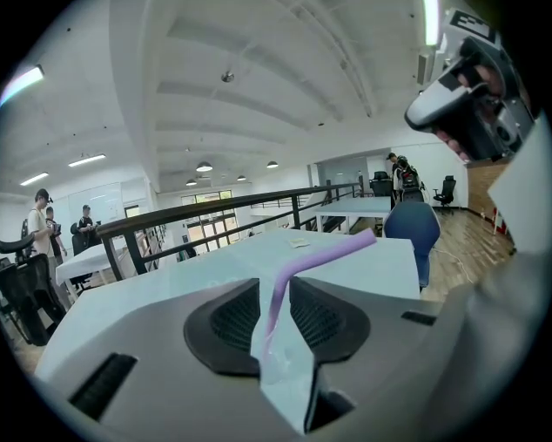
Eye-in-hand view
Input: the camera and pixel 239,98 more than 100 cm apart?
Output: Yes
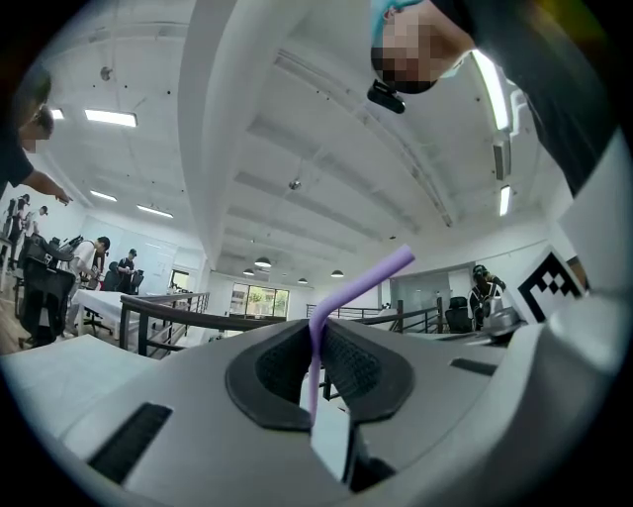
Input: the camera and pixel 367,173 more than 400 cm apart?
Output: No
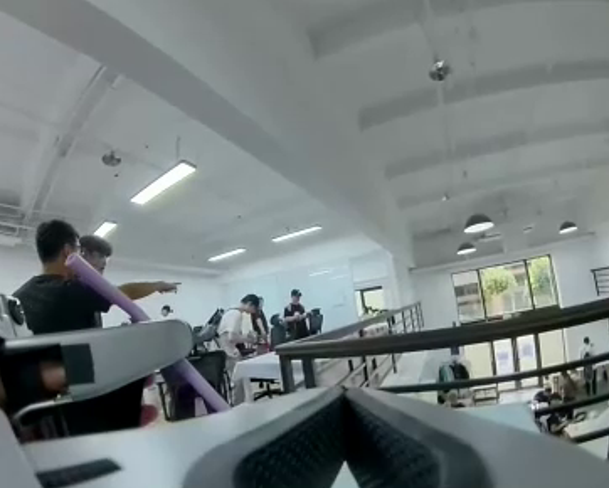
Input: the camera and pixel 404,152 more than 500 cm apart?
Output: No
